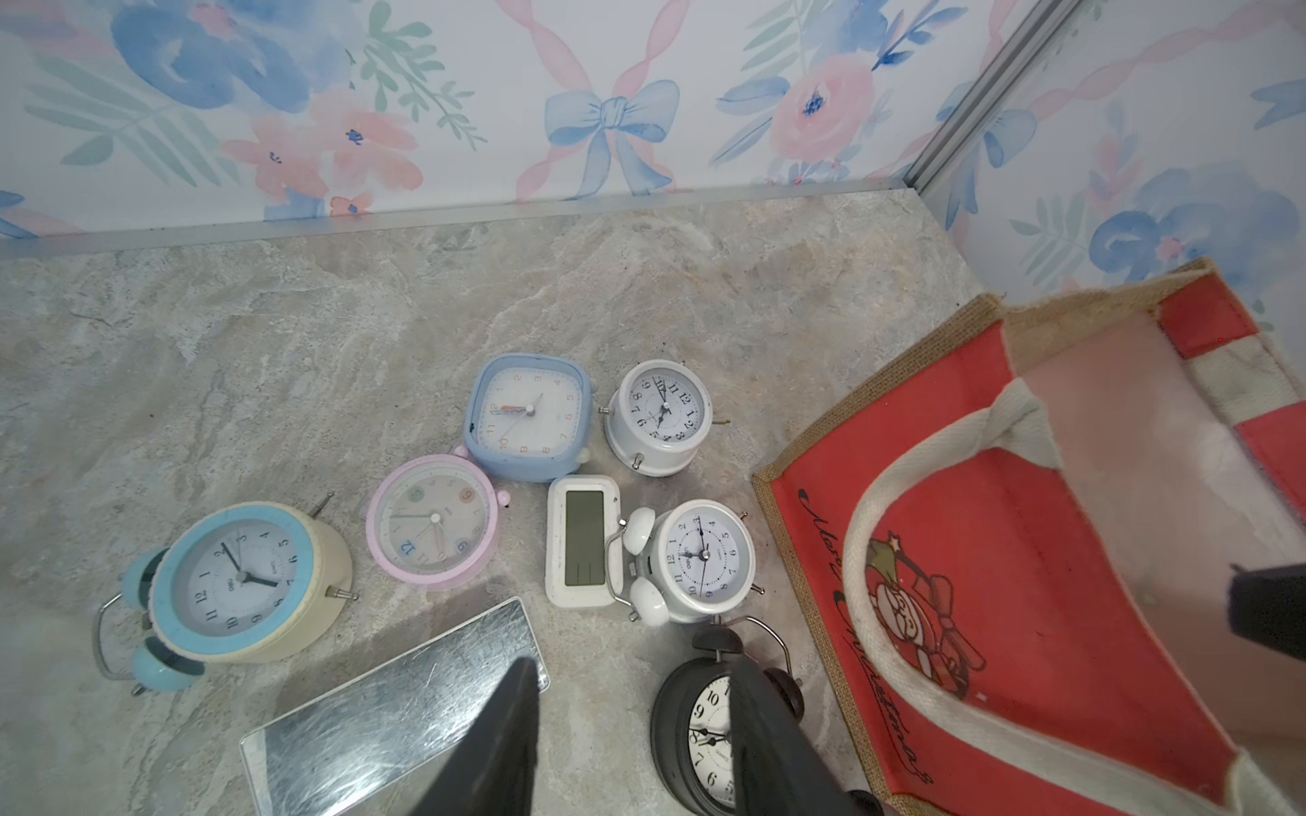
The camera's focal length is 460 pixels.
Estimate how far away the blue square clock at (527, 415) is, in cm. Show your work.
Actual size ≈ 9.6 cm
Opposite edges: (524, 481), (531, 354)
Size in the image = √((531 − 524)² + (481 − 354)²) = 127 px
Distance = focal length × actual size / size in the image = 460 × 9.6 / 127 = 34.8 cm
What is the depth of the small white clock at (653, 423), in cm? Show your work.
Actual size ≈ 9.2 cm
Opposite edges: (624, 463), (692, 372)
Size in the image = √((692 − 624)² + (463 − 372)²) = 114 px
Distance = focal length × actual size / size in the image = 460 × 9.2 / 114 = 37.1 cm
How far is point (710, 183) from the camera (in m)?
0.59
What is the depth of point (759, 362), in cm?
47.0
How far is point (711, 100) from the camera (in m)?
0.49
